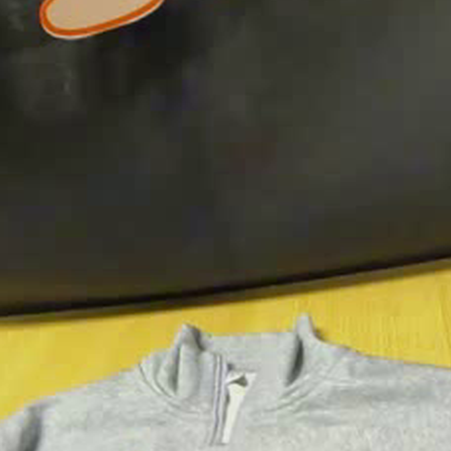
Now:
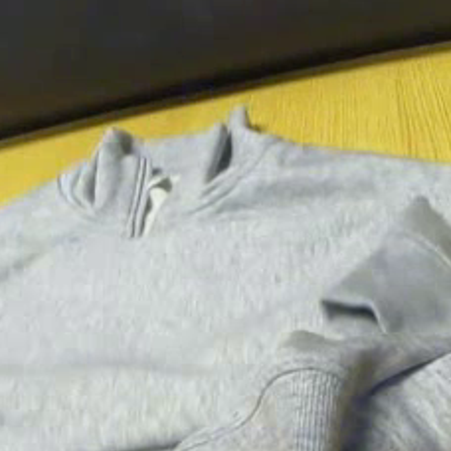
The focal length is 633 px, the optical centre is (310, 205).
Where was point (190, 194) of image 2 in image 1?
[270, 394]
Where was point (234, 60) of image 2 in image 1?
[291, 265]
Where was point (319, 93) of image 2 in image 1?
[371, 296]
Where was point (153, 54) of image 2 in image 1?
[220, 249]
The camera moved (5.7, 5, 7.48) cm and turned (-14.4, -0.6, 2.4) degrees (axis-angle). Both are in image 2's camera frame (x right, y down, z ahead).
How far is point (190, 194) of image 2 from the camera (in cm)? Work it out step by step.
Same point in image 1: (270, 394)
Lens distortion: too large to triangulate
Depth by eye ~ 41.3 cm
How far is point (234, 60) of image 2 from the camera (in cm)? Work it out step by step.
Same point in image 1: (291, 265)
Lens distortion: too large to triangulate
Depth by eye ~ 54.5 cm
